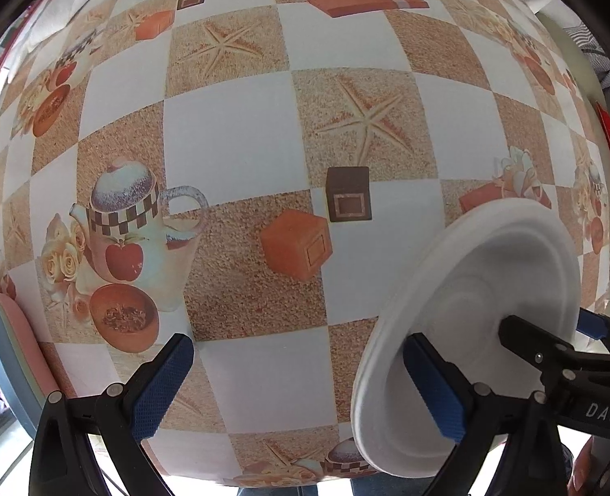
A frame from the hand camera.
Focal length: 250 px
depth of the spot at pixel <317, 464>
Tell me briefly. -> Roughly 11.5 centimeters.
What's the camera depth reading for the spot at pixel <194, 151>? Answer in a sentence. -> Its depth is about 10.1 centimeters.
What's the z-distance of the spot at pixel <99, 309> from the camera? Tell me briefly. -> Approximately 10.4 centimeters.
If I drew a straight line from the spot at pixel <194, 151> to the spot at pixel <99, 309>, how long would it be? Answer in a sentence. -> That's roughly 10.4 centimeters.
